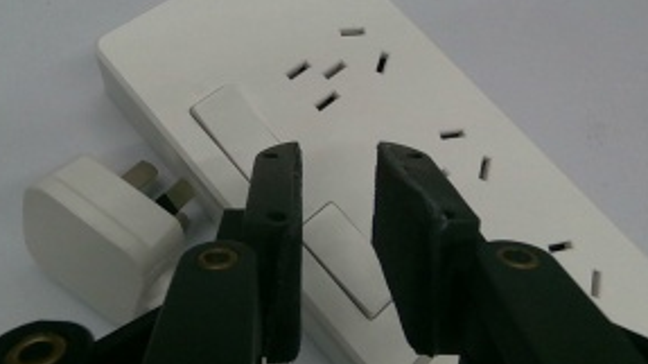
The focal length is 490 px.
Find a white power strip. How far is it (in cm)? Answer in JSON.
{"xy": [278, 55], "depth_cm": 14.4}
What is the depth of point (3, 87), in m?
0.152
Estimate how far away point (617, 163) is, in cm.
18.0
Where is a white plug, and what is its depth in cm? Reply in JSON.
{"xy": [102, 234], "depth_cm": 10.6}
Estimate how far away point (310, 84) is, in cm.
14.2
